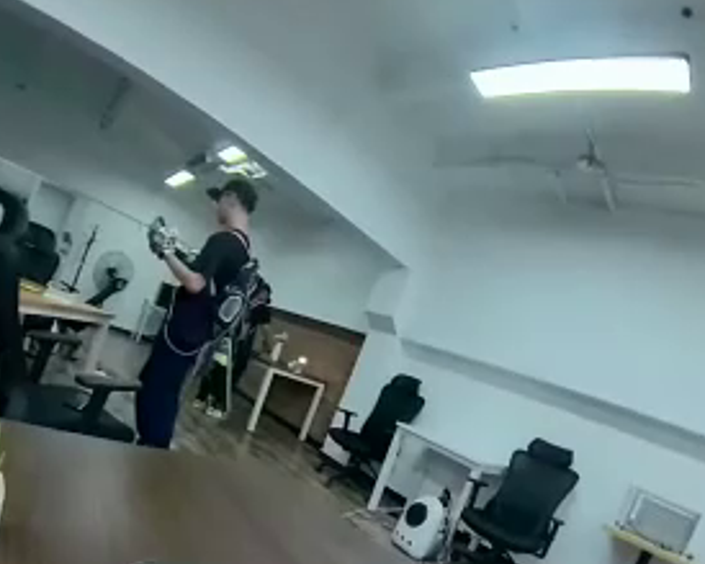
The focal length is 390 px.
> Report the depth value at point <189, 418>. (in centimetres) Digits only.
331.8
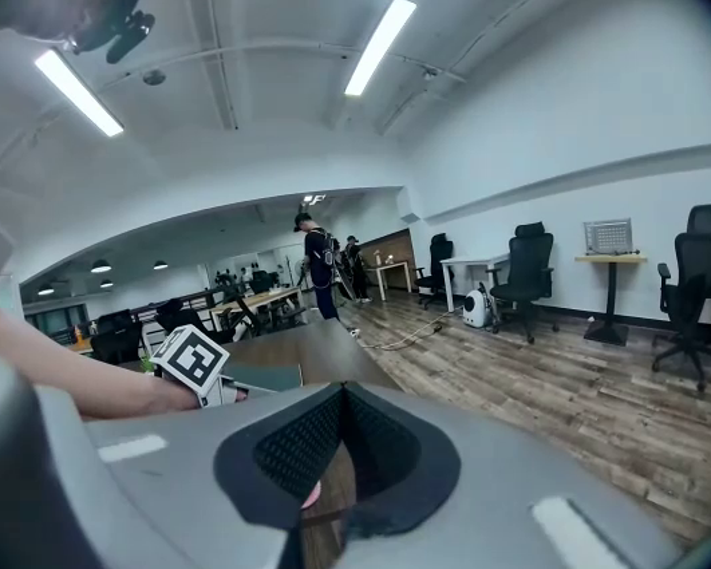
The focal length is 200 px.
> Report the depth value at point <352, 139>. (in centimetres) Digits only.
286.3
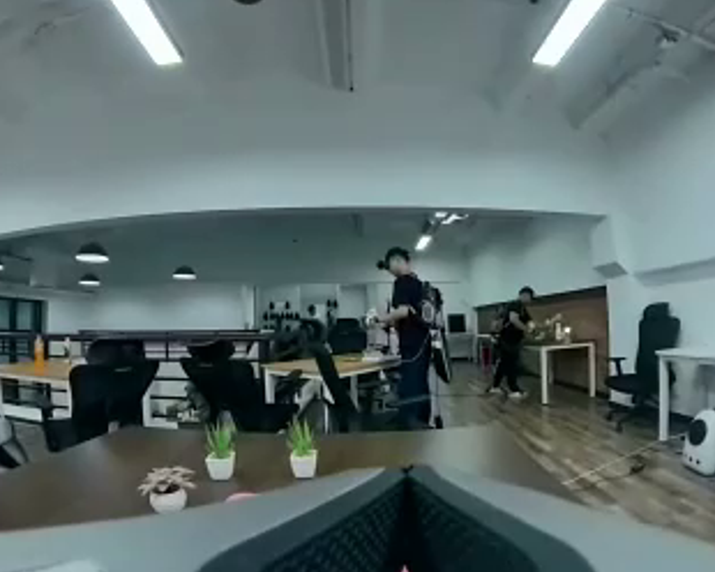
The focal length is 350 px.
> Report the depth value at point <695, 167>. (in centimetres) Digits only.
189.8
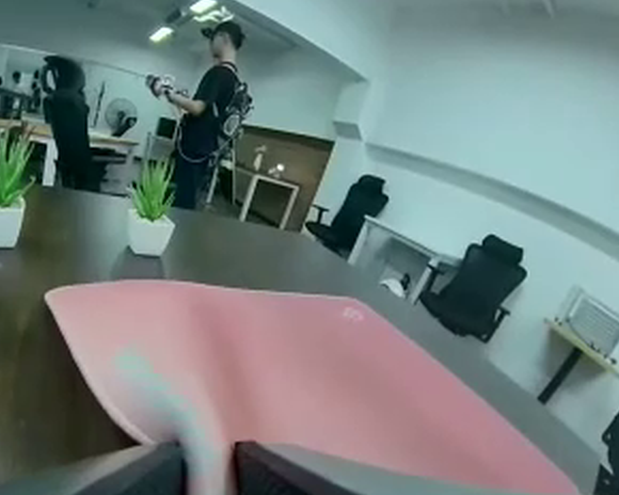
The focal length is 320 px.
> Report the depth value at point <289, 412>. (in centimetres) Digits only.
21.8
